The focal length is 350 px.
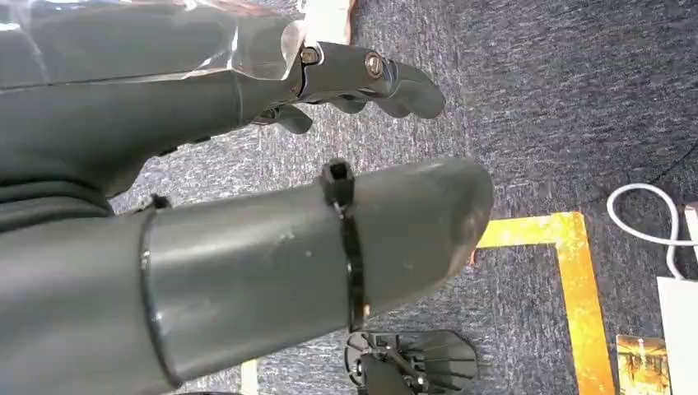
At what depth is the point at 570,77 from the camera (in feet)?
1.808

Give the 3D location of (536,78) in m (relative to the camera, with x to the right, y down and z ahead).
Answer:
(0.297, -0.198, 0.573)

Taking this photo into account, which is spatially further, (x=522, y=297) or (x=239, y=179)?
(x=239, y=179)

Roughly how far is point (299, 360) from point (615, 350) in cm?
52.1

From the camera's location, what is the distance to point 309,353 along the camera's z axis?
678 mm

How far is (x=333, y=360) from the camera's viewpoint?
0.654 metres

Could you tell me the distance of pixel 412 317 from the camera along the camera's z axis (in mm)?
597

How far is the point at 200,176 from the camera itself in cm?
86.6

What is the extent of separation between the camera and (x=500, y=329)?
541 millimetres

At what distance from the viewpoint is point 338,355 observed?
2.136 feet

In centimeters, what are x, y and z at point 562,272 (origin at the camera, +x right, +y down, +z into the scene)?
(30.6, 10.8, 51.7)

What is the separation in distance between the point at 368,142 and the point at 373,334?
0.353 metres

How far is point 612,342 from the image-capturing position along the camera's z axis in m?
0.480

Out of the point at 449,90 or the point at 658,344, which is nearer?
the point at 658,344

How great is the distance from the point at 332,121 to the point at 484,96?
29.6 cm

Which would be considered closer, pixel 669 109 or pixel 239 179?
pixel 669 109

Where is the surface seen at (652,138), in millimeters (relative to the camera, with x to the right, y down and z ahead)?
(421, -86, 494)

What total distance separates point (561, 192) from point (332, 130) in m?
0.428

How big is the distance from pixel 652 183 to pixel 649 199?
0.078ft

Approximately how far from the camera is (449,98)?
0.631 m

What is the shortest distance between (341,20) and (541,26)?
382 mm
